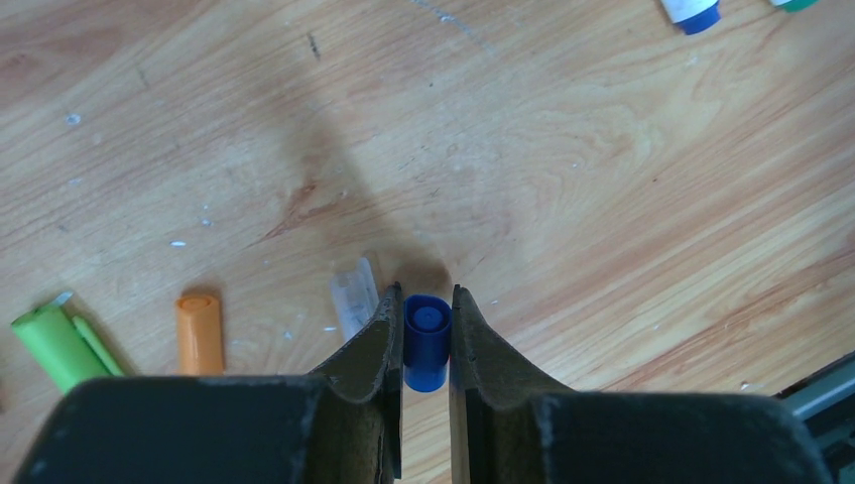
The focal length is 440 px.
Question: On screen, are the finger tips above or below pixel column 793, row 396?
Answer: Above

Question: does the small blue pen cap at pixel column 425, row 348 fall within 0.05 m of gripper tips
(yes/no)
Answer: Yes

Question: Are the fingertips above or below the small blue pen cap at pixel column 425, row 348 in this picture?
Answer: Above

